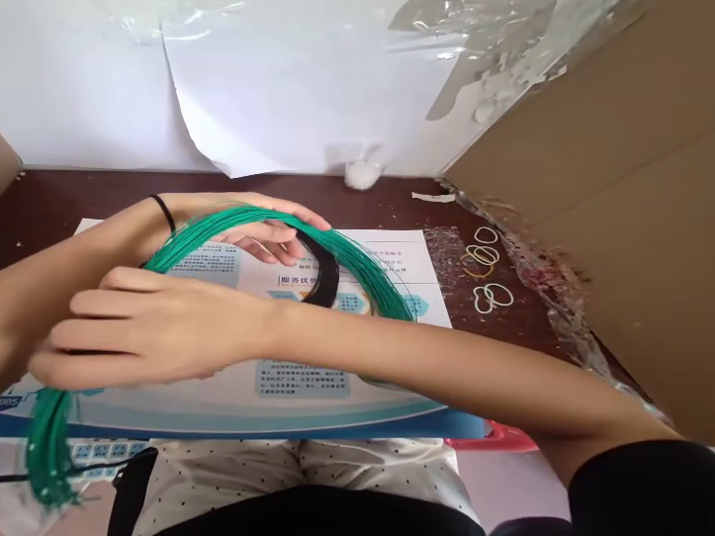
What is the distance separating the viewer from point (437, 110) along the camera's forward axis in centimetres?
39.5

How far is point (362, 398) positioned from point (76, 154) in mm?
504

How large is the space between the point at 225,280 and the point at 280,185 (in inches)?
8.64

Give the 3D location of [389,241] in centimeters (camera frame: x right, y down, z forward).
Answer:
(3.7, -4.4, 40.6)

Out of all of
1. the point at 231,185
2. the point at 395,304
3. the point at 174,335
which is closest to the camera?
the point at 174,335

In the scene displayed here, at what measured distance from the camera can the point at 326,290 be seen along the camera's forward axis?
34.1 cm

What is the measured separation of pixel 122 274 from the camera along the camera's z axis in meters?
0.153

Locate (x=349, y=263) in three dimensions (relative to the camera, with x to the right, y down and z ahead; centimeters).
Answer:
(-1.0, -0.7, 34.9)

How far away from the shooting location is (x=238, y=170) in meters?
0.373

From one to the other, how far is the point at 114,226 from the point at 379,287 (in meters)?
0.259

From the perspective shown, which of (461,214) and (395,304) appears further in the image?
(461,214)

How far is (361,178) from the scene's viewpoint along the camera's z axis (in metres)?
0.444

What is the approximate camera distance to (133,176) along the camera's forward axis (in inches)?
15.39

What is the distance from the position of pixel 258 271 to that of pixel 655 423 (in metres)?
0.315

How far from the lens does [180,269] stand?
1.049 feet

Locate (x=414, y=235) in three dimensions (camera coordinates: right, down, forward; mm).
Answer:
(67, -56, 417)

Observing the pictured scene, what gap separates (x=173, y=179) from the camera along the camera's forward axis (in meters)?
0.414

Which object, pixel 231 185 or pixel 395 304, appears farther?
pixel 231 185

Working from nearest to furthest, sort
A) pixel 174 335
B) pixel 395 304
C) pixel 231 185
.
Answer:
1. pixel 174 335
2. pixel 395 304
3. pixel 231 185

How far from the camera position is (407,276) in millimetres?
382

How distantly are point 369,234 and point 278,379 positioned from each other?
24.0 centimetres

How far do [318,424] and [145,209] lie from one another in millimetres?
275
